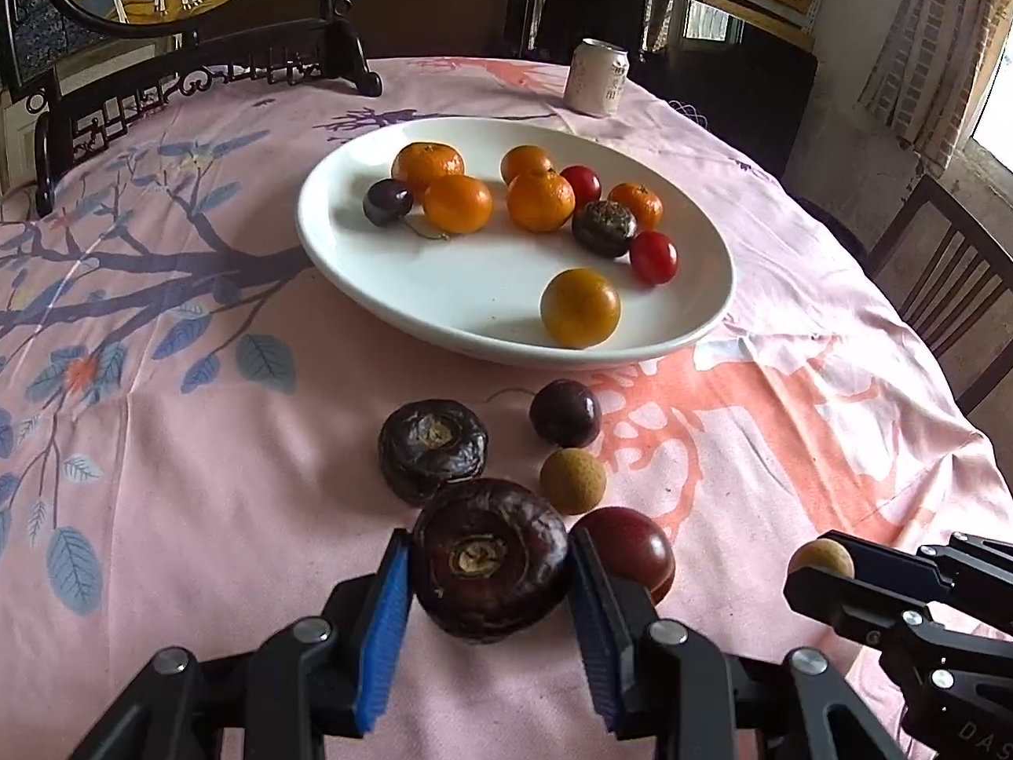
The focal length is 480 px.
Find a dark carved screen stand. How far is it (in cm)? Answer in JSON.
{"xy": [213, 77], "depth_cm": 36.1}
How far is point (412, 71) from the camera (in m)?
0.50
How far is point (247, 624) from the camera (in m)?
0.14
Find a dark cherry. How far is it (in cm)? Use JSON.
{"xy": [565, 412], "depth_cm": 17.9}
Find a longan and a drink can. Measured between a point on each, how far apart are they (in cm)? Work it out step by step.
Longan: at (572, 479), depth ≈ 16.9 cm
Drink can: at (598, 77), depth ≈ 42.8 cm
Difference across the image ≈ 40.9 cm
Depth difference = 42.8 − 16.9 = 25.9 cm
Straight-line distance = √(difference across the image² + depth difference²) = √(40.9² + 25.9²) = 48.4 cm
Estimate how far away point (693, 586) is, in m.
0.17
